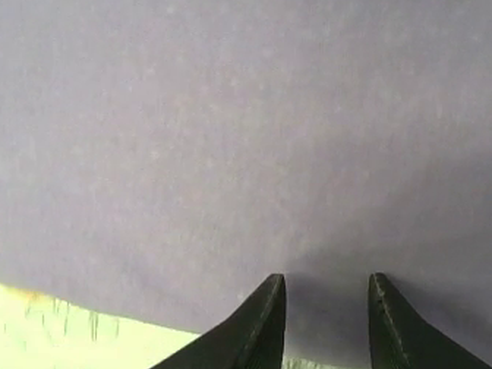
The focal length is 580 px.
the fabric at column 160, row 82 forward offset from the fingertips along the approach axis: 4.4cm.
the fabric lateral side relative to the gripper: Left.
